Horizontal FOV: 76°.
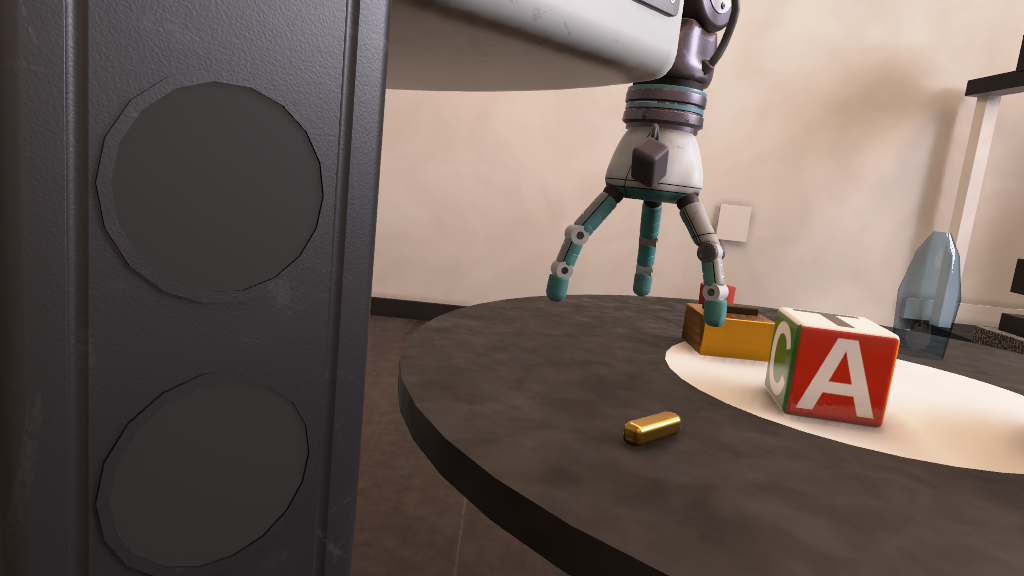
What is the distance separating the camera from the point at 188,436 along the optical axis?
181 millimetres

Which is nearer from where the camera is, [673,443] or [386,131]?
[673,443]

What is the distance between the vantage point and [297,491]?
0.681ft

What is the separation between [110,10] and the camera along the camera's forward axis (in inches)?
5.89

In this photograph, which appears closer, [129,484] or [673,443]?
[129,484]

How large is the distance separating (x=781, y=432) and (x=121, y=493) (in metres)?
0.53

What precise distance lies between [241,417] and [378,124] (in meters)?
0.10

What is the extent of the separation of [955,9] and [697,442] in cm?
346.4

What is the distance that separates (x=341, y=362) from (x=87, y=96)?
0.10m

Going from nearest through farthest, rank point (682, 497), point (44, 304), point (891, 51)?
1. point (44, 304)
2. point (682, 497)
3. point (891, 51)

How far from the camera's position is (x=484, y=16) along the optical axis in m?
0.24

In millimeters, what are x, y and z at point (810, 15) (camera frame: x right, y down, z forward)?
(1382, -1262, 3059)

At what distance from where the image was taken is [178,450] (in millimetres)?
179

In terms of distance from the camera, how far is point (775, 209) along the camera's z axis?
10.524ft

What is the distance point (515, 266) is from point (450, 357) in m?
2.56

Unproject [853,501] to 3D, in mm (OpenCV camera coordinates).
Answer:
(234, 146, 453)

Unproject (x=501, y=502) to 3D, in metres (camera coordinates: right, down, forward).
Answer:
(-0.007, 0.139, 0.427)

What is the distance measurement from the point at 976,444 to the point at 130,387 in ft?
2.24

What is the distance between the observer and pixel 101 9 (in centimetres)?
14.8

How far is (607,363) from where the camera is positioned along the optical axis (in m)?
0.74

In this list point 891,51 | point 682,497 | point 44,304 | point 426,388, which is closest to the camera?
point 44,304

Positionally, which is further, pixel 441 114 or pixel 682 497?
pixel 441 114

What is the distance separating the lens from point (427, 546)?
4.342 feet
